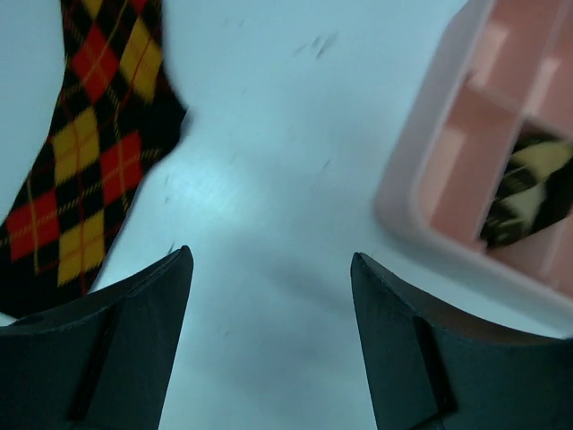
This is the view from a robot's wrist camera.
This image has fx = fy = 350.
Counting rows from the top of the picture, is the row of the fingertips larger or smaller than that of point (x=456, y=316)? smaller
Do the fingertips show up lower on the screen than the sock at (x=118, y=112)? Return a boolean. true
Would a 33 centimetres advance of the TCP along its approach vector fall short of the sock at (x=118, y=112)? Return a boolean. false
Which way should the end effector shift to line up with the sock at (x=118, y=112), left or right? left
